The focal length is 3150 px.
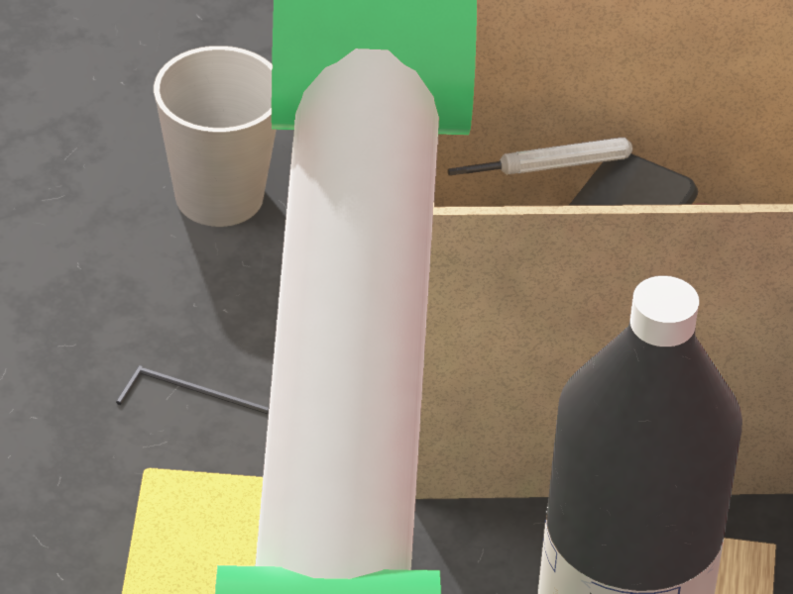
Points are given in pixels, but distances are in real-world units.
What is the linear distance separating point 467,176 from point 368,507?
3.060ft

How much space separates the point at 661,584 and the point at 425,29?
0.567 m

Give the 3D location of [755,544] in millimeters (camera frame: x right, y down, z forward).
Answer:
(192, 132, 1680)

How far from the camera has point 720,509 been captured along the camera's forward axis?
1.508 meters

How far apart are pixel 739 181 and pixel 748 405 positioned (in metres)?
0.196

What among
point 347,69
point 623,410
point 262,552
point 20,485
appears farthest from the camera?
point 20,485

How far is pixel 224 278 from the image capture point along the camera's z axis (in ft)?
6.178

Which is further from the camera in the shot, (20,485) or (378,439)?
(20,485)

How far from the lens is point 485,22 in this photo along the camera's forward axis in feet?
5.821

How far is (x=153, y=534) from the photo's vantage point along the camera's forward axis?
5.536 ft

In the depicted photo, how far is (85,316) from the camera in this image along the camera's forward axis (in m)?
1.857

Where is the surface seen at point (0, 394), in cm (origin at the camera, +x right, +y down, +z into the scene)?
(-22.7, 5.6, 181.0)

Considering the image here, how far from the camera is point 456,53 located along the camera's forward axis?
3.334 feet

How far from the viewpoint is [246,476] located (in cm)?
171.9

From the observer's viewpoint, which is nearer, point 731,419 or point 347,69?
point 347,69

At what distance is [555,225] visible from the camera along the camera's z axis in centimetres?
161.9

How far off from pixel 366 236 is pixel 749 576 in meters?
0.730

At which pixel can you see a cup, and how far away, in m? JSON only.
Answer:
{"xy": [217, 132], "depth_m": 1.845}

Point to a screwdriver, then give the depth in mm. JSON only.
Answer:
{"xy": [553, 157], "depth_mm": 1791}
